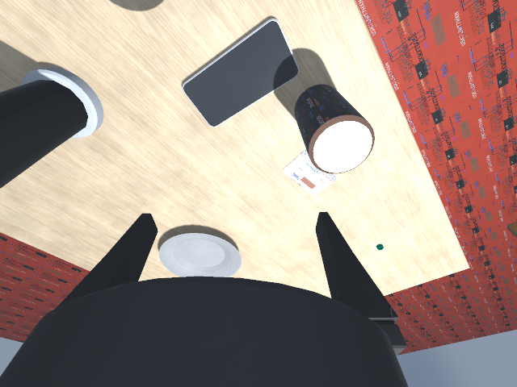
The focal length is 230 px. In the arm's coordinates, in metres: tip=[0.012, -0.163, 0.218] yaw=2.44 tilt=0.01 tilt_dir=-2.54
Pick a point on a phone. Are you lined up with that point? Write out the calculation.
Phone: pixel (243, 74)
Spot straight below the gripper: (249, 82)
Error right in the picture ≈ -0.007 m
Error up in the picture ≈ 0.008 m
Picture right, in the arm's axes = (cos(yaw), sin(yaw)) = (cos(2.44), sin(2.44)) = (-0.764, 0.645)
Picture up, in the arm's axes = (-sin(yaw), cos(yaw)) = (-0.645, -0.764)
Move = error right × picture right + error up × picture up = -0.007 × (-0.764, 0.645) + 0.008 × (-0.645, -0.764) = (0.000, -0.011) m
Goal = tip + move = (0.012, -0.163) + (0.000, -0.011) = (0.012, -0.174) m
Distance to move = √(0.000² + (-0.011)²) = 0.011 m
Lined up (within 0.02 m)? 0.011 < 0.02, so yes
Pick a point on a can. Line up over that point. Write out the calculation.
Can: pixel (332, 130)
Spot straight below the gripper: (249, 82)
Error right in the picture ≈ 0.081 m
Error up in the picture ≈ -0.018 m
Picture right, in the arm's axes = (cos(yaw), sin(yaw)) = (cos(2.44), sin(2.44)) = (-0.764, 0.645)
Picture up, in the arm's axes = (-sin(yaw), cos(yaw)) = (-0.645, -0.764)
Move = error right × picture right + error up × picture up = 0.081 × (-0.764, 0.645) + (-0.018) × (-0.645, -0.764) = (-0.050, 0.066) m
Goal = tip + move = (0.012, -0.163) + (-0.050, 0.066) = (-0.038, -0.097) m
Distance to move = √((-0.050)² + 0.066²) = 0.083 m
Lined up to begin with (within 0.02 m)? 0.083 ≥ 0.02, so no
